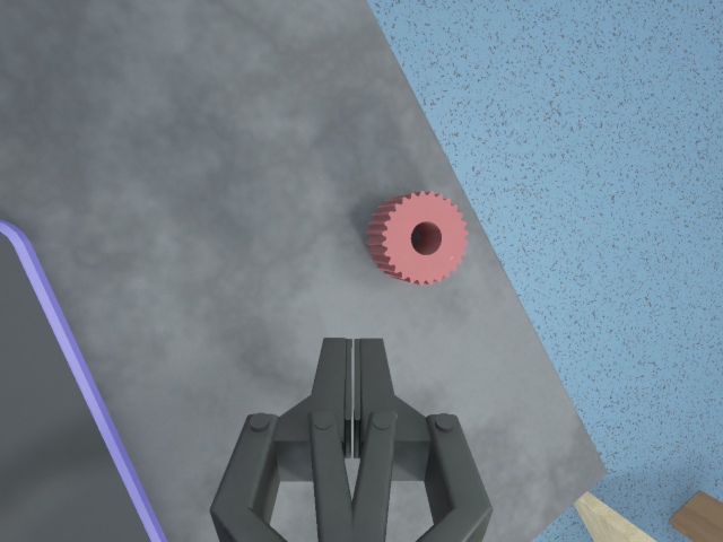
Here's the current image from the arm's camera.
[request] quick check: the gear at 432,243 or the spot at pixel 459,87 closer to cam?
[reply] Should be the gear at 432,243.
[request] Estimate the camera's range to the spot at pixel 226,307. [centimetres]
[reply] It's roughly 15.5 cm from the lens.
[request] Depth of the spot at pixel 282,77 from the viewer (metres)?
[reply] 0.154 m.
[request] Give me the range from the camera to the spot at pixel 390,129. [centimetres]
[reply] The spot at pixel 390,129 sits about 16.6 cm away.
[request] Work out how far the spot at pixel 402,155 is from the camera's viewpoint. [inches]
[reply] 6.6 in or so.
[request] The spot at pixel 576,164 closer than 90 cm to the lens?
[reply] No.
